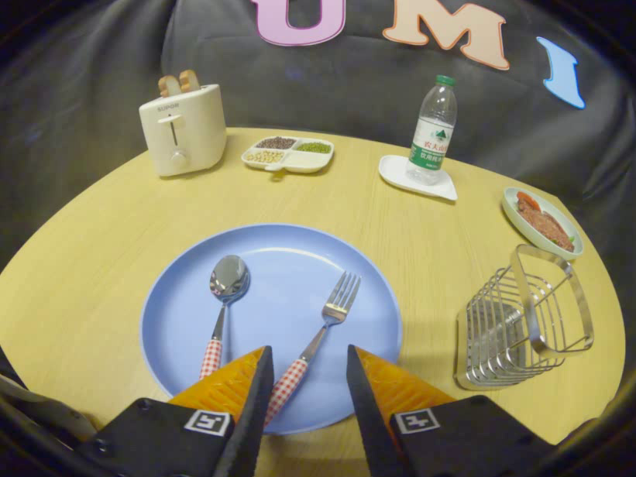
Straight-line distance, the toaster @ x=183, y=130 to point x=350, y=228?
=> roughly 12.7 inches
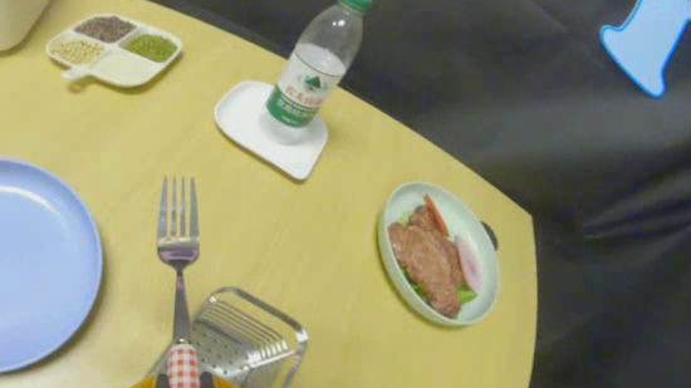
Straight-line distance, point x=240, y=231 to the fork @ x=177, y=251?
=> roughly 8.0 inches
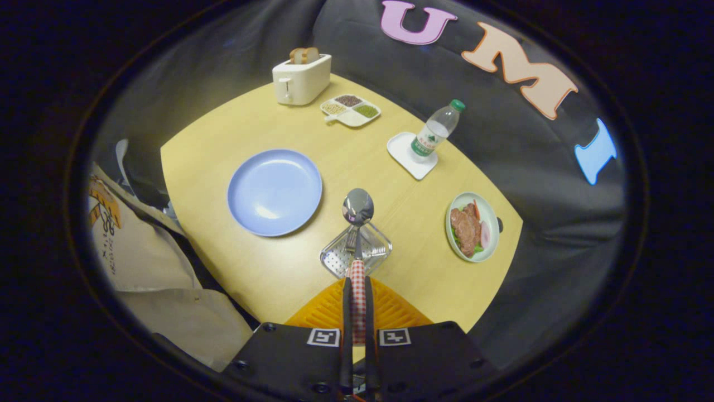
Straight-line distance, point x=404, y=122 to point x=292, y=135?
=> roughly 13.5 inches
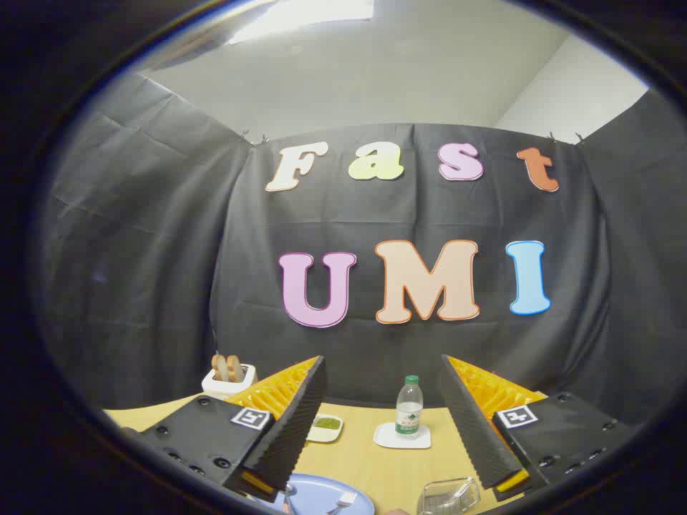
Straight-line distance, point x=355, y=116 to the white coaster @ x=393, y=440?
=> roughly 95.6 inches
